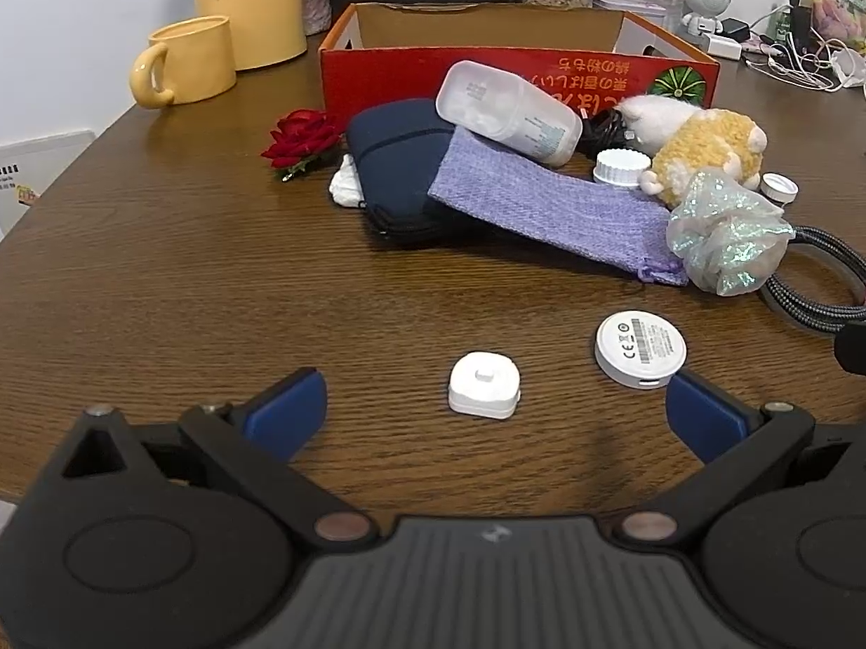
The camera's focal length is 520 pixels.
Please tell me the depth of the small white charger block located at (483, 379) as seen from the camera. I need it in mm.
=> about 199 mm
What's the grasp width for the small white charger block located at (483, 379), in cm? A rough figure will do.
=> about 3 cm
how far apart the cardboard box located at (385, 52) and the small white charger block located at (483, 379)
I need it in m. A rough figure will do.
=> about 0.26 m
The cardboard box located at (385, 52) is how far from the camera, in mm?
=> about 357 mm
